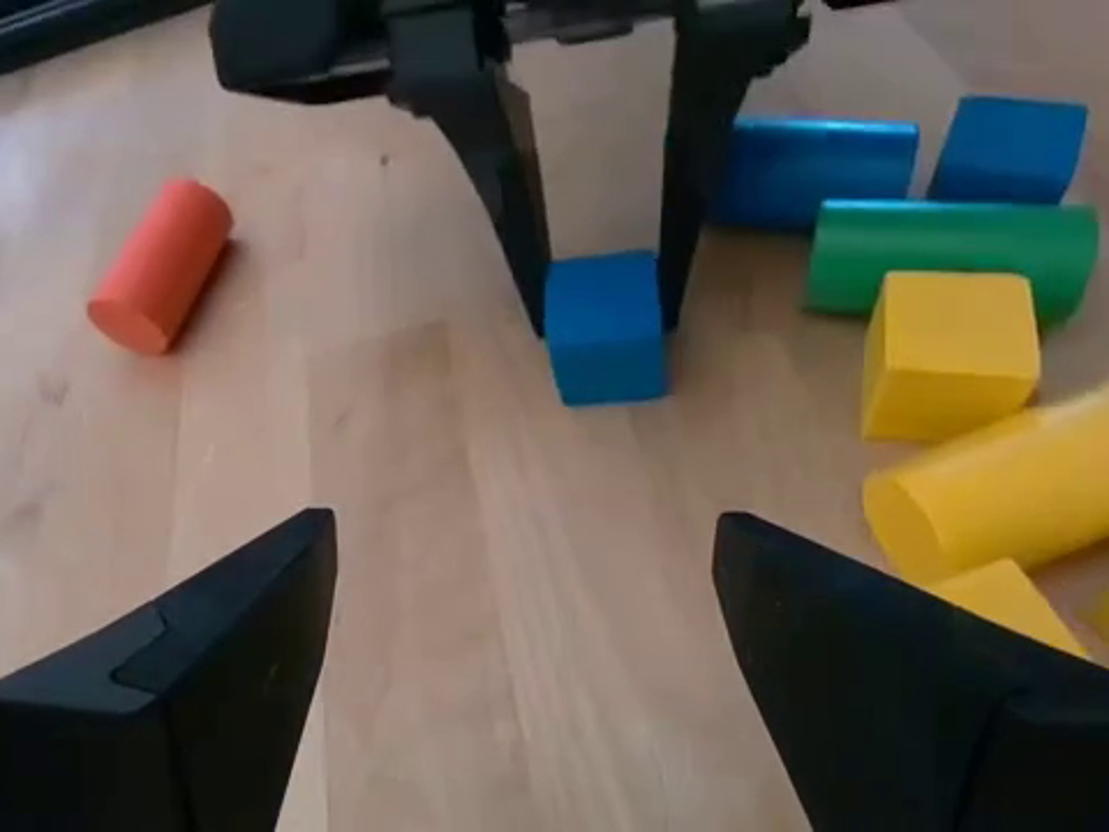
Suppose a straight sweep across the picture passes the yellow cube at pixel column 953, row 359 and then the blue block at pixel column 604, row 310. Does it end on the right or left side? Left.
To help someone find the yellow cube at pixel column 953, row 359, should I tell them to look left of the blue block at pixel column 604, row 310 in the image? No.
